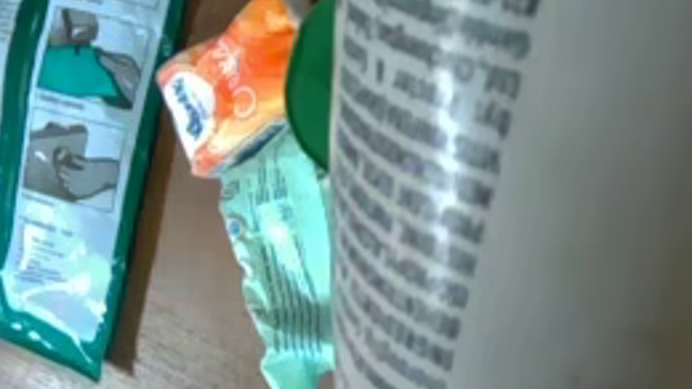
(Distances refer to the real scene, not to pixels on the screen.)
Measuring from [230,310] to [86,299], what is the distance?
0.075 m

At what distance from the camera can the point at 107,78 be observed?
414 mm

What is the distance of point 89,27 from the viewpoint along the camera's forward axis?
0.418 m

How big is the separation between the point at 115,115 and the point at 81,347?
11.1 centimetres

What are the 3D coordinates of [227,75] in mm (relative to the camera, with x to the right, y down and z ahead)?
(-47, -48, 366)

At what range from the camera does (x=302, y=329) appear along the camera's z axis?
329 mm

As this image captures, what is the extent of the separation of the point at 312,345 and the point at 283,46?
0.120m

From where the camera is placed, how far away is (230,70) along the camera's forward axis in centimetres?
36.5

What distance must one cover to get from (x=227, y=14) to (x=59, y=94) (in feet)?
0.290

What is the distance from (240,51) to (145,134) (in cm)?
7.6

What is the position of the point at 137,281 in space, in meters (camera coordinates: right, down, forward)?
(-0.098, 0.042, 0.421)

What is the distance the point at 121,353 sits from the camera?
0.423 meters

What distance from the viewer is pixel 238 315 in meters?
0.390

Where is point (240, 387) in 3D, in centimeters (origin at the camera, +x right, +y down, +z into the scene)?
(-4.6, 8.6, 38.6)

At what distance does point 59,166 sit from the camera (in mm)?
422

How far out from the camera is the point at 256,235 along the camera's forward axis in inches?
13.66

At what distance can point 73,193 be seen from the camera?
0.420 metres
